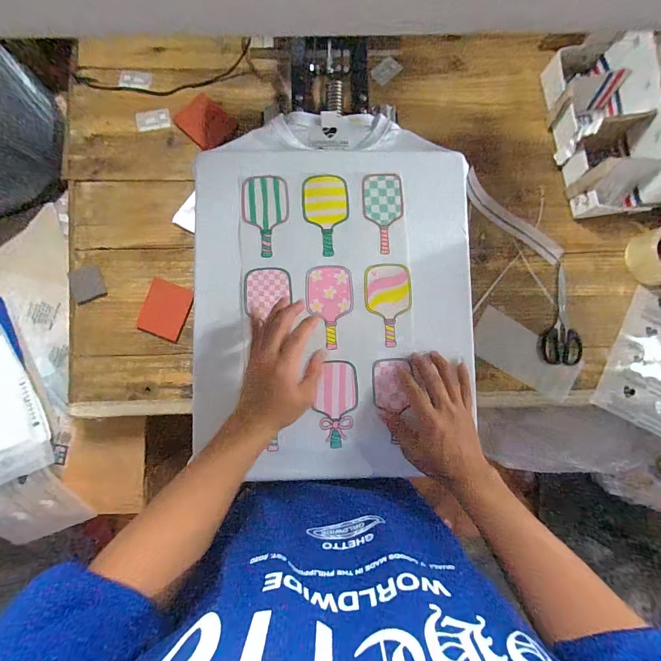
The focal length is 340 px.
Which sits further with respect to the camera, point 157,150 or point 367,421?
point 157,150

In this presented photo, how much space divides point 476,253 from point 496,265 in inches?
1.66

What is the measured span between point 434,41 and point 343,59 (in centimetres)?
21.1

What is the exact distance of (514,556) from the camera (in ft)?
1.178

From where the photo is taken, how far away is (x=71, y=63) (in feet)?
2.083

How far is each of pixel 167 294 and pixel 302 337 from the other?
329mm

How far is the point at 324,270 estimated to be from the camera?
1.556 feet

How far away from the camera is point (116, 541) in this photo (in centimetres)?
32.3

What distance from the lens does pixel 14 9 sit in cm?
57.3

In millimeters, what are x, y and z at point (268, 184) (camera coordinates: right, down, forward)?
(-88, -207, 483)

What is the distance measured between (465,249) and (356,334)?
0.647 feet

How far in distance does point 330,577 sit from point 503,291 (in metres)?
0.539

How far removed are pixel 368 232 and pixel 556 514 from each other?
1.546 meters

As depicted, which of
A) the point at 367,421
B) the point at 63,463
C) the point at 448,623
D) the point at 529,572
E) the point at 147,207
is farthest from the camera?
the point at 63,463

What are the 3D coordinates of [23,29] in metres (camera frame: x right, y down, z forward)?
(-0.534, -0.524, 0.593)

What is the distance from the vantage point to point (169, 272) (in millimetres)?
601

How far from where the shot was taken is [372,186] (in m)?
0.488

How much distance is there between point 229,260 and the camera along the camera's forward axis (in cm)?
46.9

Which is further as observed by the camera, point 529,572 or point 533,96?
point 533,96

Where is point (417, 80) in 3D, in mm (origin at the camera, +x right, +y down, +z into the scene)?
(167, -481, 657)

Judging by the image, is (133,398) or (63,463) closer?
(133,398)

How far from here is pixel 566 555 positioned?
344 mm

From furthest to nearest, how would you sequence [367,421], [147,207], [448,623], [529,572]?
[147,207] → [367,421] → [529,572] → [448,623]
